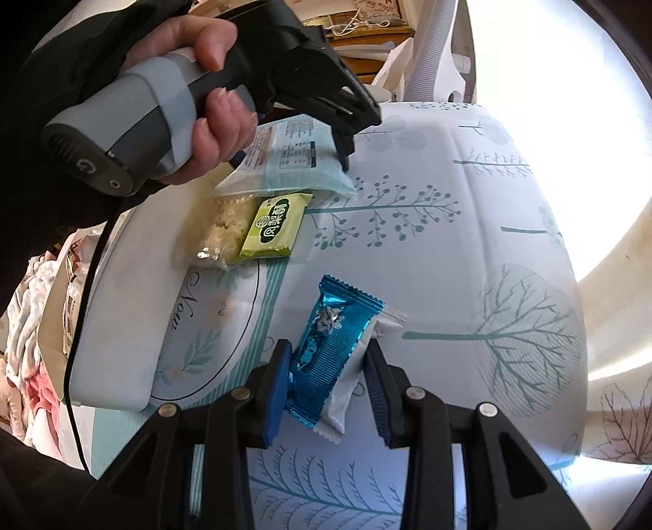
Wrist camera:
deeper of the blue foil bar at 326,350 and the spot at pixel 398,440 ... blue foil bar at 326,350
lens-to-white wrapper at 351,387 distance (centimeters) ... 11.5
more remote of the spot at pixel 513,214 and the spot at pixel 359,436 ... spot at pixel 513,214
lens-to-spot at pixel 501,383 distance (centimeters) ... 11.2
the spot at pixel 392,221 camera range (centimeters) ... 18.6
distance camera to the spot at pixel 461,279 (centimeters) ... 14.9
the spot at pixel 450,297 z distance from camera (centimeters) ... 14.6
